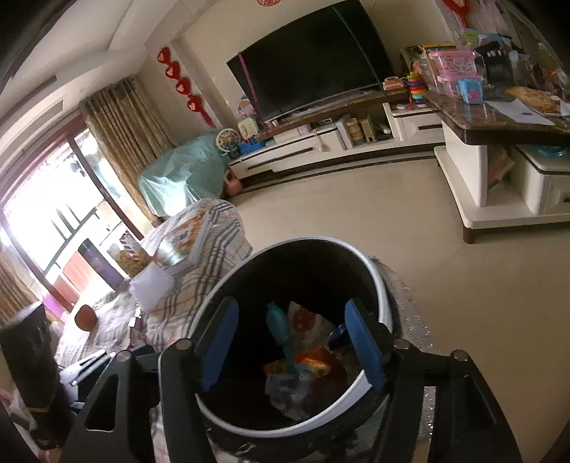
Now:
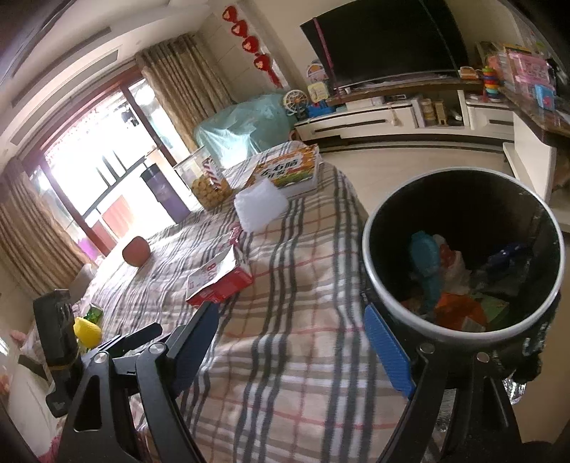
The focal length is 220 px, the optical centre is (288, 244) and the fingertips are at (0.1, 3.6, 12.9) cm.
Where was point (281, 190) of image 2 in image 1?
[167, 269]
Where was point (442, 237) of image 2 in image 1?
[297, 304]
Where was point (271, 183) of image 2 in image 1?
[157, 266]
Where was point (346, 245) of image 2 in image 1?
[187, 331]
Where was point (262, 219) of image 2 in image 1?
[152, 299]
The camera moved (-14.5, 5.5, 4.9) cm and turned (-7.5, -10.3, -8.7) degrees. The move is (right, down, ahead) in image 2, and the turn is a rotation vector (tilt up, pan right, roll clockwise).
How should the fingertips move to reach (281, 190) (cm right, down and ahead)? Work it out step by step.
In image 1: (167, 269)
Lens distortion: too large to triangulate
Depth ≈ 35.7 cm
Right of the camera ≈ -1.2 cm
Down from the camera ≈ -9.1 cm
From the fingertips = (right, down, depth) - fingertips = (-1.2, -9.1, 35.7) - (0.1, 3.6, 12.9) = (-1.3, -12.7, 22.8) cm
Is that point where the fingertips would close? no
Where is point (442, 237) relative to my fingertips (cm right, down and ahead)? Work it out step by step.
In image 1: (297, 304)
Lens distortion: too large to triangulate
Depth ≈ 23.4 cm
Right of the camera ≈ 19.8 cm
Down from the camera ≈ -0.9 cm
From the fingertips = (right, down, depth) - fingertips = (19.8, -0.9, 23.4) - (0.1, 3.6, 12.9) = (19.7, -4.5, 10.5) cm
Is that point where the fingertips would close? no
